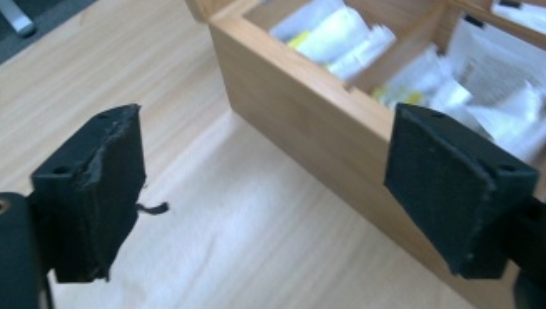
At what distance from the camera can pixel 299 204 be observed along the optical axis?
0.666 feet

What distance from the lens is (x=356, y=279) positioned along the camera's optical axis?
0.597ft

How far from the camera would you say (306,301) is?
0.586 ft

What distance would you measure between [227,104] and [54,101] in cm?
13.4

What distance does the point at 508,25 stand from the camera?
15.6cm

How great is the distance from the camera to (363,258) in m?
0.19

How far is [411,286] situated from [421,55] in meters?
0.11

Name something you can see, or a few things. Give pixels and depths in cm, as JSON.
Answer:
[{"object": "tea bags", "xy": [336, 32], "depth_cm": 19.9}]

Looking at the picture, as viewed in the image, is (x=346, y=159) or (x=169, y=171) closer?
(x=346, y=159)

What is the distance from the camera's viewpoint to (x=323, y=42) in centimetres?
19.8

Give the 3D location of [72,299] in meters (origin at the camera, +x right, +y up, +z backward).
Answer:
(-0.105, -0.076, -0.184)

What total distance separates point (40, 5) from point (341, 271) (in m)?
1.72

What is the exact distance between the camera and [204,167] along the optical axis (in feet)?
0.72

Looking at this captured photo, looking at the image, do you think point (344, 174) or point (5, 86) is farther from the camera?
point (5, 86)

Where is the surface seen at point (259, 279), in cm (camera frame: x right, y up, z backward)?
(-0.7, -6.3, -18.5)

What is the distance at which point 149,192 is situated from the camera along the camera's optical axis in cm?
21.3

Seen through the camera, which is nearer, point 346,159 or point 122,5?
point 346,159

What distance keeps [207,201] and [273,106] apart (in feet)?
0.22
